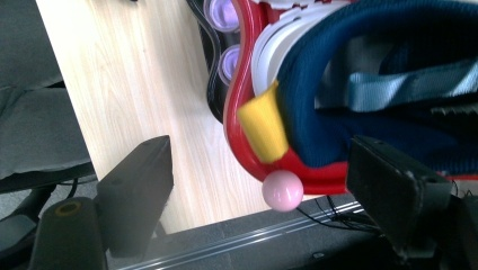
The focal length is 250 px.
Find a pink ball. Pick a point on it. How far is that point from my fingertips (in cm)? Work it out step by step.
Where the fingertips would meet: pixel (258, 149), depth ≈ 11.2 cm
Pink ball: pixel (283, 191), depth ≈ 17.7 cm
Ahead = object depth − fingertip depth = 17.7 − 11.2 = 6.5 cm
Right of the fingertips ≈ 2.4 cm
Down from the fingertips ≈ 3.5 cm
Distance = √(ahead² + right² + down²) = √(6.5² + 2.4² + 3.5²) = 7.8 cm
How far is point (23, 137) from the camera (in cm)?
50.9
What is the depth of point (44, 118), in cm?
52.1
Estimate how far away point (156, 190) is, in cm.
8.4
